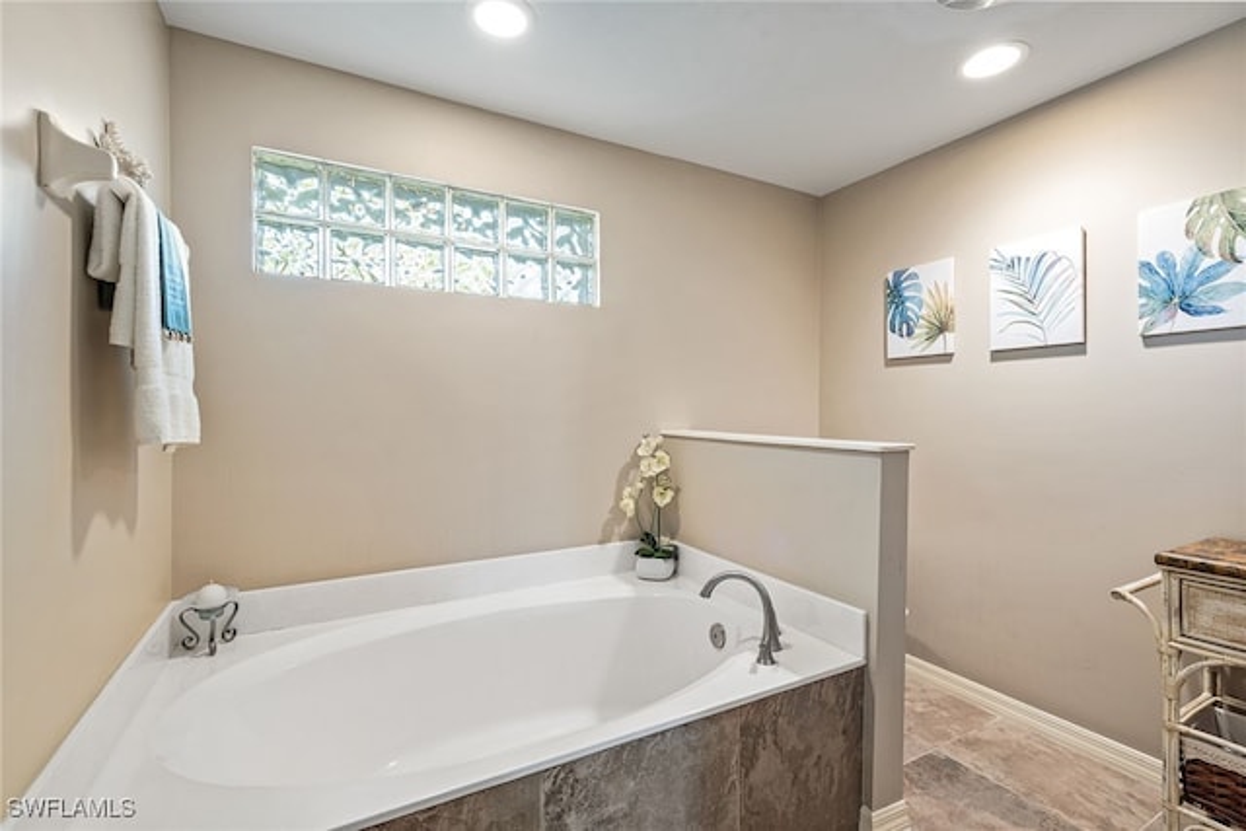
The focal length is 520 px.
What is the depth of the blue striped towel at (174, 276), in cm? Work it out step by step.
Endpoints: (171, 221), (177, 339)
True size ≈ 27.9 cm
Size in the image = √((177 − 171)² + (339 − 221)²) = 118 px
Depth = focal length × true size ÷ size in the image = 520 × 27.9 ÷ 118 = 122.9 cm
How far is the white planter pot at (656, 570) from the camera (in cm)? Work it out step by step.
Endpoints: (634, 567), (676, 570)
True size ≈ 18.8 cm
Size in the image = √((676 − 634)² + (570 − 567)²) = 42 px
Depth = focal length × true size ÷ size in the image = 520 × 18.8 ÷ 42 = 232.8 cm
